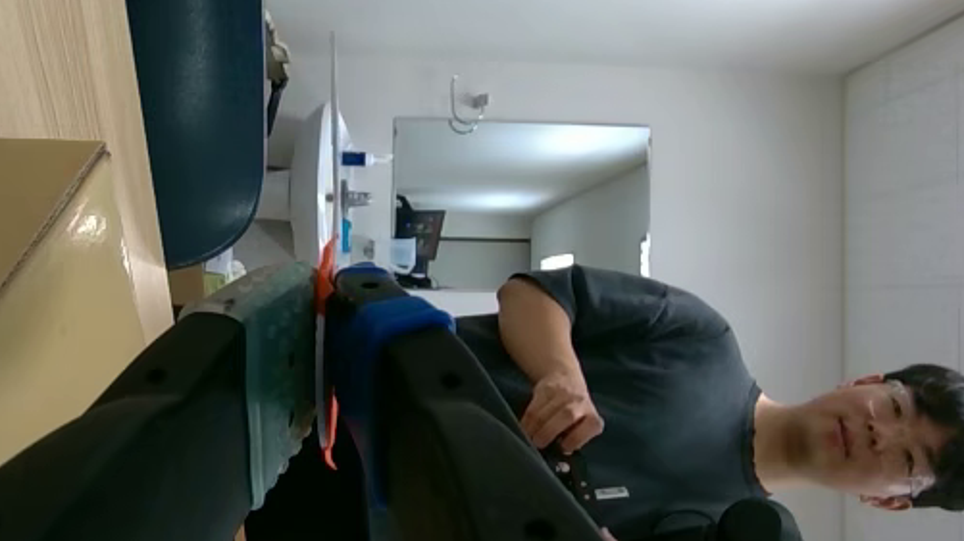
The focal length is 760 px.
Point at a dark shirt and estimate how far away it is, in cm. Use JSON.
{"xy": [670, 384], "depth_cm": 109.3}
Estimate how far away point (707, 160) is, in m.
2.627
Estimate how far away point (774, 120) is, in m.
2.624
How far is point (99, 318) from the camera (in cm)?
19.7
